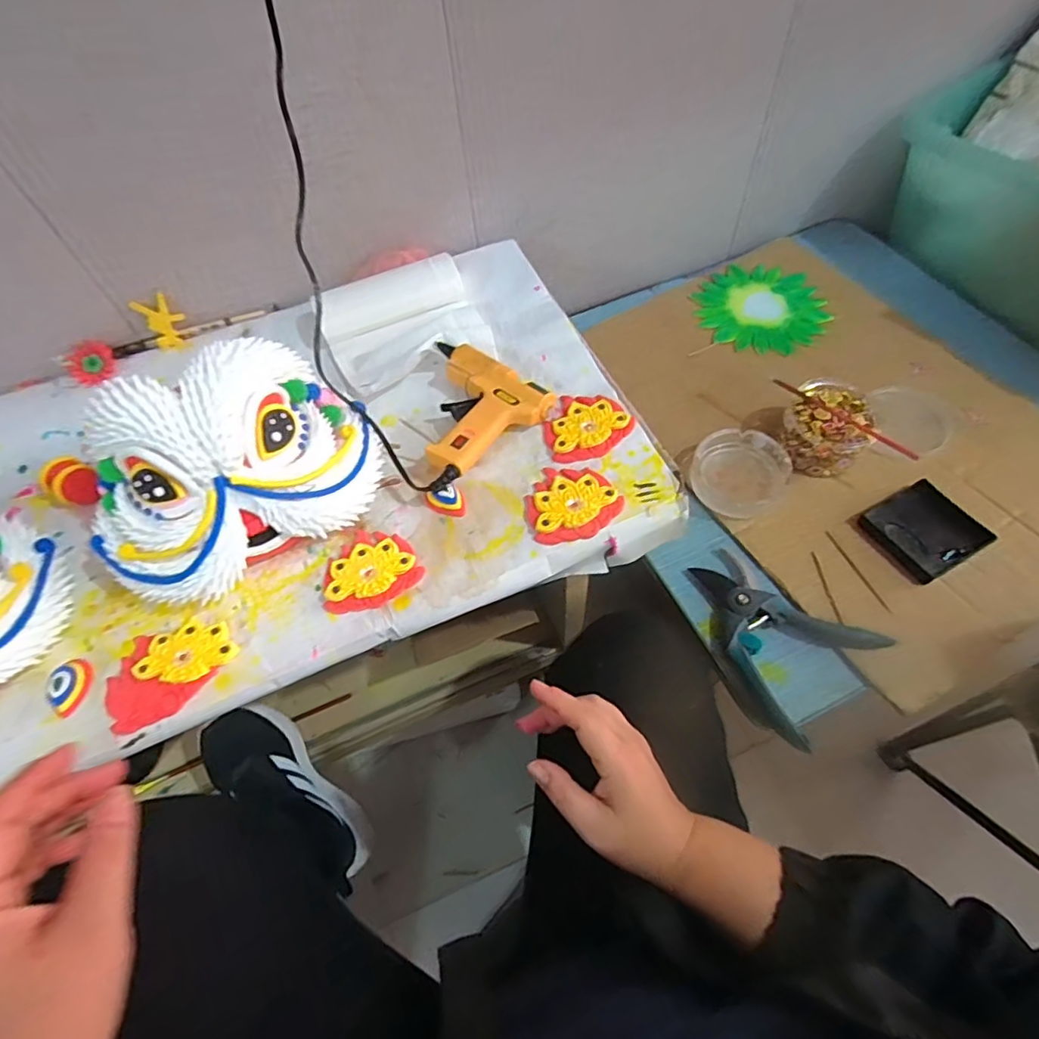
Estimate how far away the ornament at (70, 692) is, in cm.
42.6
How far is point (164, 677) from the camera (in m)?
0.42
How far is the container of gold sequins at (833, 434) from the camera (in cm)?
65.6
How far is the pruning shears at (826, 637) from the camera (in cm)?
55.2
